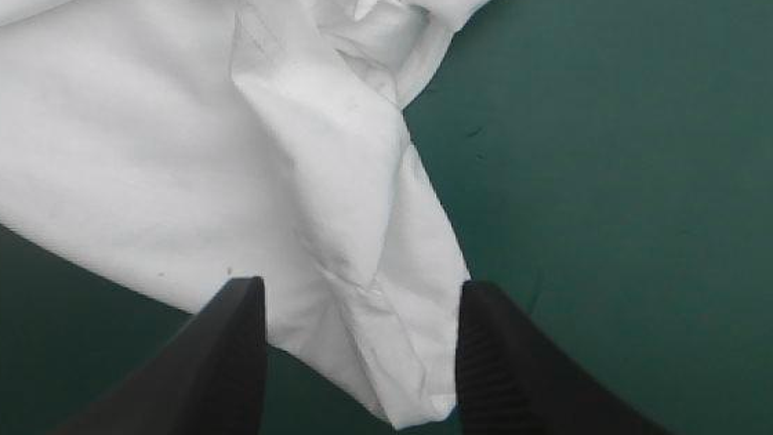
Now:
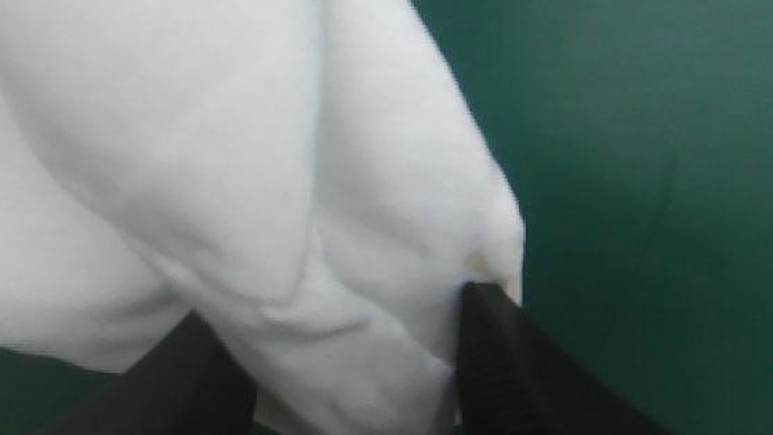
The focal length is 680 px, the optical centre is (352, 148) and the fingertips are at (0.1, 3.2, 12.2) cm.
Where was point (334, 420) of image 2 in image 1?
[372, 358]
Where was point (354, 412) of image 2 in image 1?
[380, 358]
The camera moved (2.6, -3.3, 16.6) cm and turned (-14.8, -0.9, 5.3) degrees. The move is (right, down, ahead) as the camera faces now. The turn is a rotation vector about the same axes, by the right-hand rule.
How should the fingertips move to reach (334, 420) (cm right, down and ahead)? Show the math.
Same point in image 1: (372, 358)
Lens distortion: small
Corrected for the turn = (372, 358) rotated by (14.8, 0.9, -5.3) degrees = (392, 173)
Shift in y = 173 - 420 = -247 px
Pixels from centre = 173 - 148 = 25 px
Depth = (focal length * move down - pixels from centre * move ahead) / shift = (680 * (-3.3) - 25 * 16.6) / (-247) = (-2244 - 415) / (-247) = -2659 / (-247) = 10.8 cm
Right of the camera = (x - centre x) * depth / focal length = (334 - 352) * 10.8 / 680 = -0.3 cm
Down from the camera = (y - centre y) * depth / focal length = (420 - 148) * 10.8 / 680 = 4.3 cm
Offset = (right, down, depth) - fingertips = (-0.3, 4.3, 10.8) - (0.1, 3.2, 12.2) = (-0.4, 1.1, -1.4) cm
Between the fingers? yes
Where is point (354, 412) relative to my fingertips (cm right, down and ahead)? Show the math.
Same point in image 1: (380, 358)
Lens distortion: small
Corrected for the turn = (380, 358) rotated by (14.8, 0.9, -5.3) degrees = (400, 173)
Shift in y = 173 - 412 = -239 px
Pixels from centre = 173 - 148 = 25 px
Depth = (focal length * move down - pixels from centre * move ahead) / shift = (680 * (-3.3) - 25 * 16.6) / (-239) = (-2244 - 415) / (-239) = -2659 / (-239) = 11.1 cm
Right of the camera = (x - centre x) * depth / focal length = (354 - 352) * 11.1 / 680 = 0.0 cm
Down from the camera = (y - centre y) * depth / focal length = (412 - 148) * 11.1 / 680 = 4.3 cm
Offset = (right, down, depth) - fingertips = (0.0, 4.3, 11.1) - (0.1, 3.2, 12.2) = (-0.1, 1.1, -1.1) cm
Between the fingers? yes
